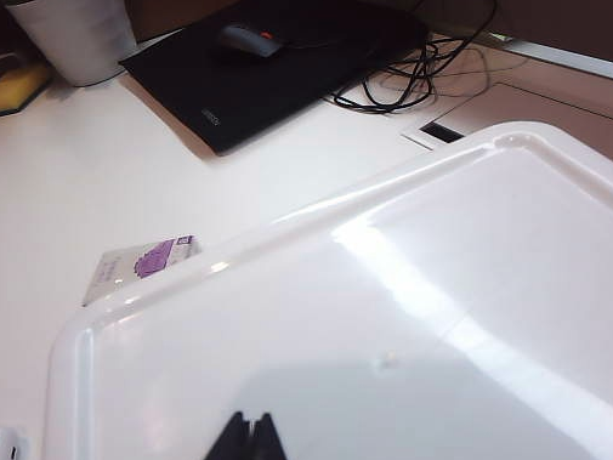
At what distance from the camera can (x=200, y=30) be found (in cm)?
77.3

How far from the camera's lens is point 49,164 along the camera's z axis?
64.3 cm

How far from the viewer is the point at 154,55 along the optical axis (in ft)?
2.466

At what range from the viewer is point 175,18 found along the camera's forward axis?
86.9 cm

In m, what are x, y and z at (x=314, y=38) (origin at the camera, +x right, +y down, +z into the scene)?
(0.010, -0.225, 0.646)

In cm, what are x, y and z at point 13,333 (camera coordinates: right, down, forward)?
(-22.5, 7.9, 42.8)

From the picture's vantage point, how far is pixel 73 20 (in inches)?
29.31

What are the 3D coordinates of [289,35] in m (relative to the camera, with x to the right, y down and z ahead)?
(-0.021, -0.237, 0.671)

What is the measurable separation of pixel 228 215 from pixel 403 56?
0.911 feet

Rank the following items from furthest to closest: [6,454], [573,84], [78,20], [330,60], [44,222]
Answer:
[78,20], [330,60], [44,222], [573,84], [6,454]

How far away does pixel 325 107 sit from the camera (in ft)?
1.858

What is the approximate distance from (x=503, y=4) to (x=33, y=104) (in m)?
0.658

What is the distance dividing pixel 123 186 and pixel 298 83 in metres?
0.208

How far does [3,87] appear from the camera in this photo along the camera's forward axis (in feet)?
2.711

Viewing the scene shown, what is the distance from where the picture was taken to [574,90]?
0.467 meters

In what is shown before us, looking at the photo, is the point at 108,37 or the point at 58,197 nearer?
the point at 58,197

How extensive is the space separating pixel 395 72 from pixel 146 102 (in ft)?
1.060

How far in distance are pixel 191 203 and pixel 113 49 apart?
1.377ft

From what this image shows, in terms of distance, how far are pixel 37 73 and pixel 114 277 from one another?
1.980 ft

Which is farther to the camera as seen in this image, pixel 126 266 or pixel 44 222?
pixel 44 222

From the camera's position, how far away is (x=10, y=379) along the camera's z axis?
15.36 inches

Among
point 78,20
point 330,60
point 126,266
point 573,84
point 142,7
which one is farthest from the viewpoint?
point 142,7
